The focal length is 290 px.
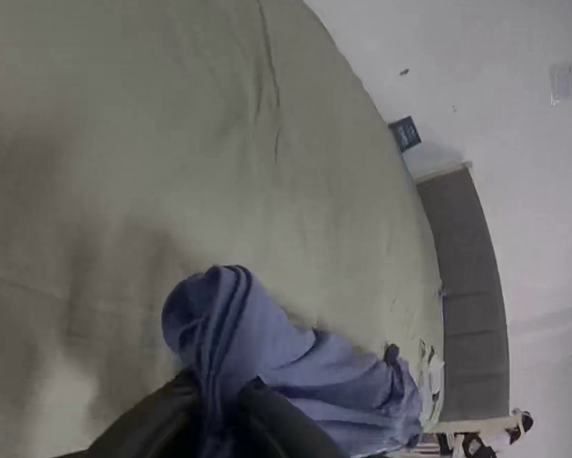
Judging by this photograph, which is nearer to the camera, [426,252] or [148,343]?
[148,343]

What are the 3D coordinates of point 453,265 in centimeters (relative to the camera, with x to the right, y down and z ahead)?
(72.0, 13.9, 113.8)

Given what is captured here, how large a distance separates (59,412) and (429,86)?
4.660 ft

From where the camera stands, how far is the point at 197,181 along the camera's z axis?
19.5 cm

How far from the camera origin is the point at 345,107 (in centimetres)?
62.2

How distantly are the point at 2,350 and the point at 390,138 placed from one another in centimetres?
126.9

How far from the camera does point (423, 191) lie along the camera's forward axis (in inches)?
55.18

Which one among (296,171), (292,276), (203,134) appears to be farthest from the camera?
(296,171)

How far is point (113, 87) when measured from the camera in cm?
15.2

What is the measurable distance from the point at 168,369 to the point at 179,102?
184 mm

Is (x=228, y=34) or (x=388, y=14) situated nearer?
(x=228, y=34)

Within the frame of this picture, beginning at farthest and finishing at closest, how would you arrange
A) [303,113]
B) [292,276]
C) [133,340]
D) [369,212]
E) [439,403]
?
[439,403] → [369,212] → [303,113] → [292,276] → [133,340]

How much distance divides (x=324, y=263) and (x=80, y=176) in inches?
10.23

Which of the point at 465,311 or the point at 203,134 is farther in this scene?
the point at 465,311

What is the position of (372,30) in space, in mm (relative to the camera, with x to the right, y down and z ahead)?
(356, -729, 922)

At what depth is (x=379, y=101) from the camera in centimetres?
118.5

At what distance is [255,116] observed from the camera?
281 mm

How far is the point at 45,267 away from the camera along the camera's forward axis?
10.0 centimetres

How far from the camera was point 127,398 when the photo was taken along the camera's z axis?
0.12m

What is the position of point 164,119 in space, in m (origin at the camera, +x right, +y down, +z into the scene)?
(-0.081, -0.077, 0.182)

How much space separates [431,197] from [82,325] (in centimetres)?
150.7

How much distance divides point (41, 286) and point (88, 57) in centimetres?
14.7

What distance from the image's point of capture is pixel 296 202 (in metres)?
0.30
